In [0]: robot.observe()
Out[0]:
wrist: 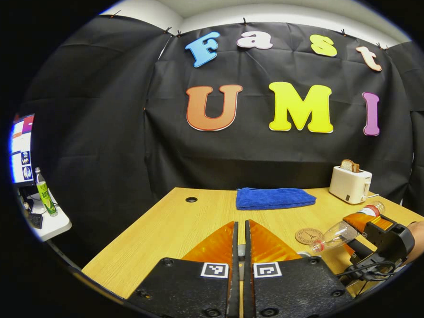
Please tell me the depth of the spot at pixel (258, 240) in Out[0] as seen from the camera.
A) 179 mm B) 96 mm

B

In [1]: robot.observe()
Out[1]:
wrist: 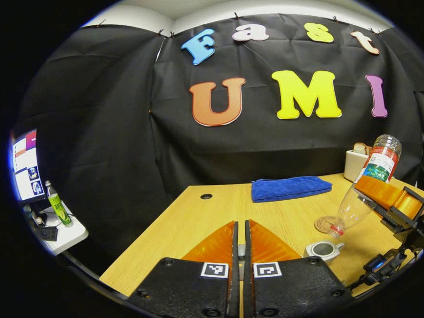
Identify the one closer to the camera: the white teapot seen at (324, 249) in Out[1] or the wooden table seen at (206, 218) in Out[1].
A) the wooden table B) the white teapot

B

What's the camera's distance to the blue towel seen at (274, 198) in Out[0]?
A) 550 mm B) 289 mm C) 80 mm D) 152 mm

A

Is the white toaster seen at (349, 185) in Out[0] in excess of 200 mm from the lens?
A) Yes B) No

A

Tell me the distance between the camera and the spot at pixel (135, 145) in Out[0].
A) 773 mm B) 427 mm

A

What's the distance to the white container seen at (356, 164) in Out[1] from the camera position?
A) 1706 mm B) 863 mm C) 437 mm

C

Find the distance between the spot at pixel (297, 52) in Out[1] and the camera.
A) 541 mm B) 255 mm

A

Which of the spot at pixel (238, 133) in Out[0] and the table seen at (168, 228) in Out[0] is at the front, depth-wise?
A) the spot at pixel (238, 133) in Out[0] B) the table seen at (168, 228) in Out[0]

B

